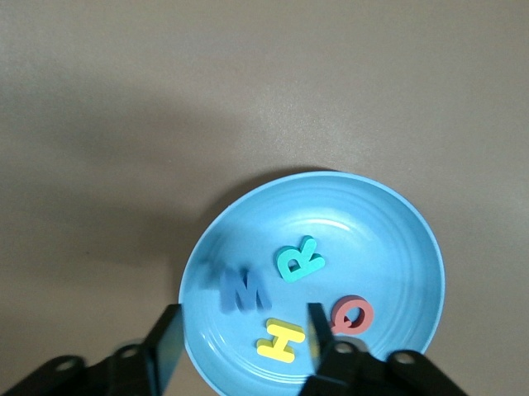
Q: Checking: how far is the blue plate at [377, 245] from my camera right now, in mm? No need to be exact. Answer in JSON.
A: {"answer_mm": 249}
Q: For the next grasp on the blue plate, shift left or shift right? Answer in JSON.
A: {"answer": "right"}
